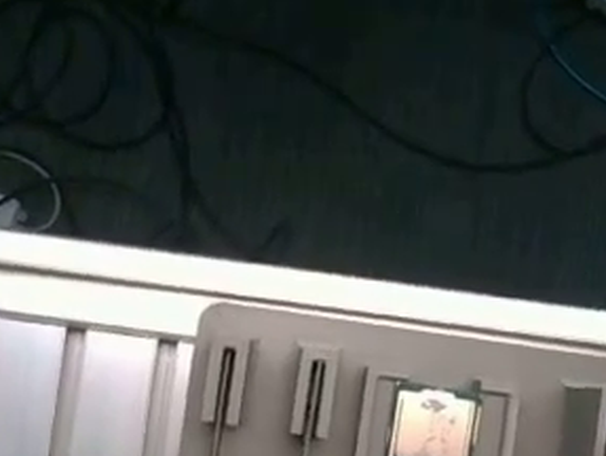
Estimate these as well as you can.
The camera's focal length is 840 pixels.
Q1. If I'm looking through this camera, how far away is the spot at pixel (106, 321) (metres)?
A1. 0.361

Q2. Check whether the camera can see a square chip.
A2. Yes.

